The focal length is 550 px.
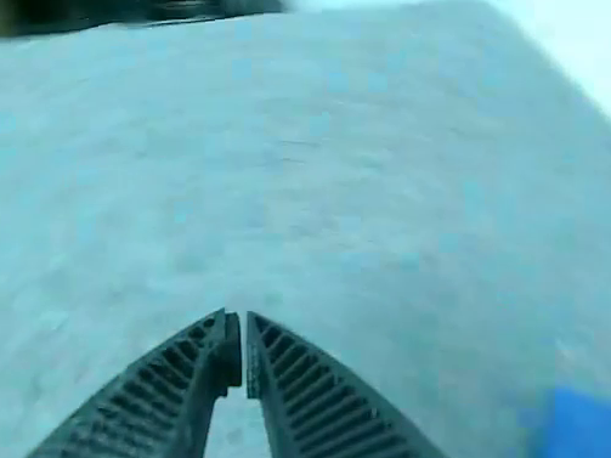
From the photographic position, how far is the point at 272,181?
37.1 cm

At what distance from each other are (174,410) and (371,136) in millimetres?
327

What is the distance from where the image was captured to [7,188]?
35.6 cm

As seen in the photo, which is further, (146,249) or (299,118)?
(299,118)

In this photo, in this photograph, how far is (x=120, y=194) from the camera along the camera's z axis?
358mm

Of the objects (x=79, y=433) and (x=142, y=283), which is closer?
(x=79, y=433)

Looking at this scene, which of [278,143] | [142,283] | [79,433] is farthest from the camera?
[278,143]

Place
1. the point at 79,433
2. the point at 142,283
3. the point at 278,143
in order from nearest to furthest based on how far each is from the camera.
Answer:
1. the point at 79,433
2. the point at 142,283
3. the point at 278,143

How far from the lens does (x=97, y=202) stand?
1.161 feet

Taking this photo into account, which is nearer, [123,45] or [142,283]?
[142,283]

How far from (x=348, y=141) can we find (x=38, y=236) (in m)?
0.215

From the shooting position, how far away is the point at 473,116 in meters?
0.414

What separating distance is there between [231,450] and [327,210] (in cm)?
15.7

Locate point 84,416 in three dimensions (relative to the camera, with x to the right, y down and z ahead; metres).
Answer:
(-0.036, 0.031, 0.090)

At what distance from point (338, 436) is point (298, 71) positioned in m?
0.378

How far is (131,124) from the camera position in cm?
39.3

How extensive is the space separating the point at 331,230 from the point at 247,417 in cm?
12.6

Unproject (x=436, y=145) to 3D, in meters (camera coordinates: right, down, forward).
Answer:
(0.093, -0.059, 0.396)

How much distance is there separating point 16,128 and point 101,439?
363 millimetres

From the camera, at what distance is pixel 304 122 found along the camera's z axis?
0.403 metres

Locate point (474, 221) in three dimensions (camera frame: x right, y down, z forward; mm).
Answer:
(108, -5, 360)

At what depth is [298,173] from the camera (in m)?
0.376

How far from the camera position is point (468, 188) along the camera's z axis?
1.233ft
